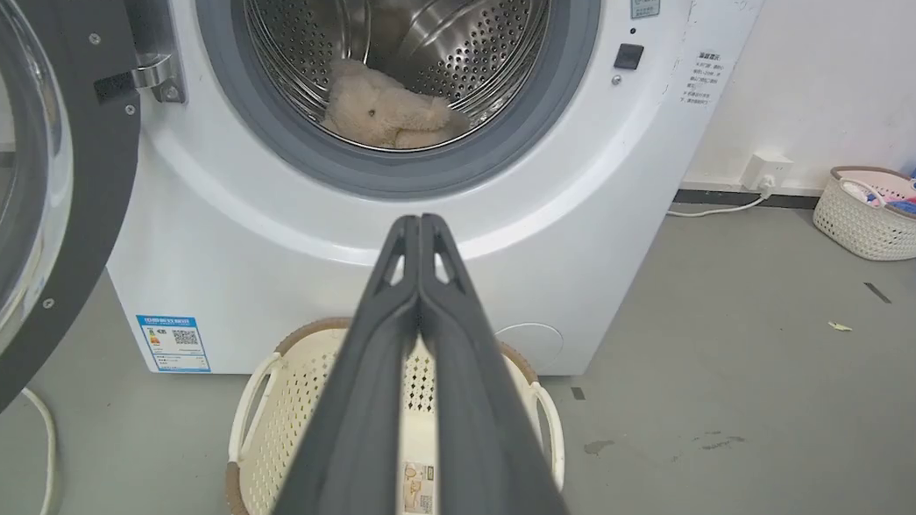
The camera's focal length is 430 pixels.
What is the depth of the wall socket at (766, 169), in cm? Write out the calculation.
Actual size ≈ 11.0 cm
Endpoints: (756, 191), (776, 152)
Apparent size = √((776 − 756)² + (191 − 152)²) = 44 px
Distance from the camera = focal length × actual size / apparent size = 430 × 11.0 / 44 = 107.5 cm
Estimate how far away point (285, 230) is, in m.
0.457
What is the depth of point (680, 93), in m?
0.387
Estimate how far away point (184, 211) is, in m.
0.419
